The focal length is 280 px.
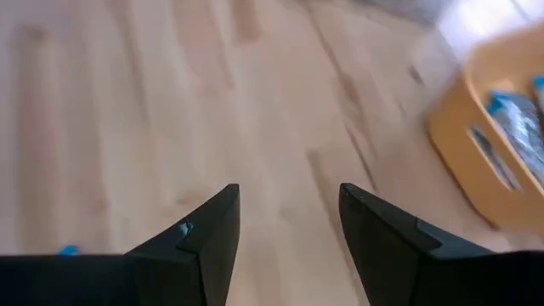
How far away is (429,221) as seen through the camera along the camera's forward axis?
22.7cm

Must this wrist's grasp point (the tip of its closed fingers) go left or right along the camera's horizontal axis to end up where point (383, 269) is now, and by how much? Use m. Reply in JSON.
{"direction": "right", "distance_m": 0.022}

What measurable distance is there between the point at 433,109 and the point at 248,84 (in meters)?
0.175

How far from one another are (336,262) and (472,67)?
17.4cm

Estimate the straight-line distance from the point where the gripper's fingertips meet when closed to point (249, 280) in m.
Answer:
0.139

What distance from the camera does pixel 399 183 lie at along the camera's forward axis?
23.7cm

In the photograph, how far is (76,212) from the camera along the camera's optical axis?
0.235m

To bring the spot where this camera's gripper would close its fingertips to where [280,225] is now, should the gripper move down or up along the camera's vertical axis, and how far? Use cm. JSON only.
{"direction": "down", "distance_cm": 4.3}

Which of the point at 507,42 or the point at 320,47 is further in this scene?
the point at 320,47

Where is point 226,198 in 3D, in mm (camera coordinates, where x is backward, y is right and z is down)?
(-91, -14, 16)

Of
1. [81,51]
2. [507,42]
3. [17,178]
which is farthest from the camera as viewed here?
[81,51]

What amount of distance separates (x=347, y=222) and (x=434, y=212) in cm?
16.5

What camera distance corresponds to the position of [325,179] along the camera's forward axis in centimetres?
24.0

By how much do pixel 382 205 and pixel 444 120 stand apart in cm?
16.9

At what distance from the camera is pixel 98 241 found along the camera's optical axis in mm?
227

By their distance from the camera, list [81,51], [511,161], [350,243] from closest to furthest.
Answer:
[350,243] < [511,161] < [81,51]

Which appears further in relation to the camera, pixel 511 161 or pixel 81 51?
pixel 81 51

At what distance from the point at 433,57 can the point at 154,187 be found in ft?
0.964

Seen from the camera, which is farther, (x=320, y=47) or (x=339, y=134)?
(x=320, y=47)

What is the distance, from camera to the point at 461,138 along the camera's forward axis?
0.203 meters

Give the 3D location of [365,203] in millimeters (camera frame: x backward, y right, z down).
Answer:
(-90, 31, 17)

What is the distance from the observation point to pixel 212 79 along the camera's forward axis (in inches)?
10.70

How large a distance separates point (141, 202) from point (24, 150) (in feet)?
0.411

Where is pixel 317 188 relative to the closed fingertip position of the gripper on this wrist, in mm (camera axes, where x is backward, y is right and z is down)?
(-128, 29, 13)

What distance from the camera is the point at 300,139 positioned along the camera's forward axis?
251 millimetres

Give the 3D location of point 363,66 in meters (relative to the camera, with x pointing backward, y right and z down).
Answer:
(-0.273, 0.091, -0.083)

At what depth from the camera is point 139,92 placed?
0.269m
